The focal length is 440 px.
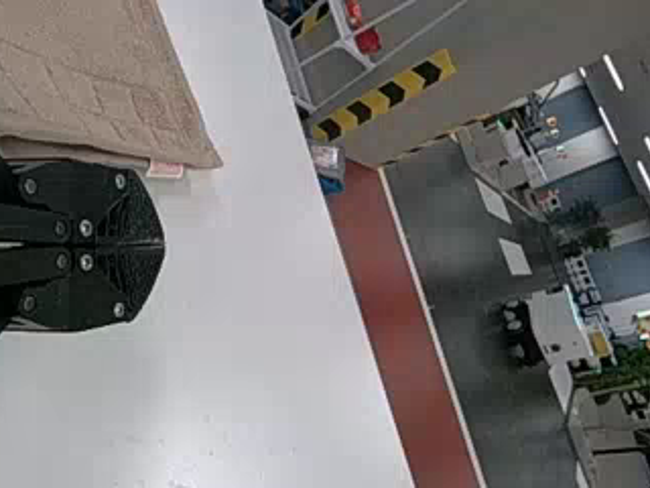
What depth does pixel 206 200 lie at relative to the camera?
335 mm

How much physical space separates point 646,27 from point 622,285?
39.983ft

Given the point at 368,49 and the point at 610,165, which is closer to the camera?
the point at 368,49

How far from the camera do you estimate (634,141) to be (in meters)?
9.269

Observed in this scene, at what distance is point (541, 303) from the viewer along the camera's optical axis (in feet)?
15.142

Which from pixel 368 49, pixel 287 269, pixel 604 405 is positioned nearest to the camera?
pixel 287 269

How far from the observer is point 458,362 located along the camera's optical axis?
10.512ft

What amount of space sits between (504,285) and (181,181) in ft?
18.840

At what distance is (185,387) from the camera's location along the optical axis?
258mm

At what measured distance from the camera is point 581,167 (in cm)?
1207.5

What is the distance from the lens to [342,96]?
228.1cm

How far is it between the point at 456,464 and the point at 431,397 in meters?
0.413

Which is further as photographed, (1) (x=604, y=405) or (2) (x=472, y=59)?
(1) (x=604, y=405)

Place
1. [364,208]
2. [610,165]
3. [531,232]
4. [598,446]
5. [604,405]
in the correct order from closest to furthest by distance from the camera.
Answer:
[364,208] < [598,446] < [604,405] < [531,232] < [610,165]

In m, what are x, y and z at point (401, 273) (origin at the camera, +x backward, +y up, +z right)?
(-2.913, -0.194, 0.496)

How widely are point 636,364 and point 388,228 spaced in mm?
6633

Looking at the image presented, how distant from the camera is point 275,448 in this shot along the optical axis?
0.300 metres

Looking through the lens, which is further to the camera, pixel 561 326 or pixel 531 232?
pixel 531 232

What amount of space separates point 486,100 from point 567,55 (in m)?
0.428

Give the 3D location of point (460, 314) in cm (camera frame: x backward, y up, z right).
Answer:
(-365.9, -57.7, 110.6)

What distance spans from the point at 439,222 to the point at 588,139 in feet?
32.564

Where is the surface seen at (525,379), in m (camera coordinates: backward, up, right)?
(-4.736, -1.437, 2.121)

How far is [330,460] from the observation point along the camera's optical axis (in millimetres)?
344
